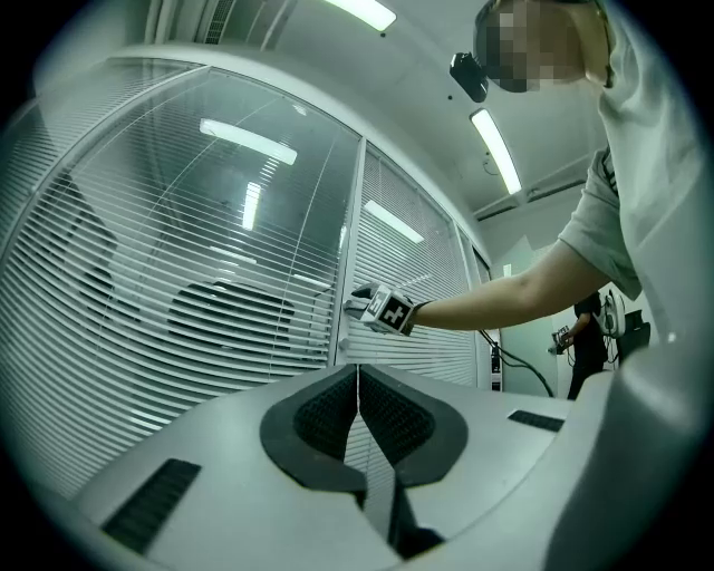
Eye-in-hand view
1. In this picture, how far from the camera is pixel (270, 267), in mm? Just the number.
422
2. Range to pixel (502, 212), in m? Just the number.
2.712
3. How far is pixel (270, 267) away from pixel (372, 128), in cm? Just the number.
145.6
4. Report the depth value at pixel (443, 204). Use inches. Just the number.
60.5
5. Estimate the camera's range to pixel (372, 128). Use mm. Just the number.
1098
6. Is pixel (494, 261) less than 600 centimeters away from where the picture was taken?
Yes
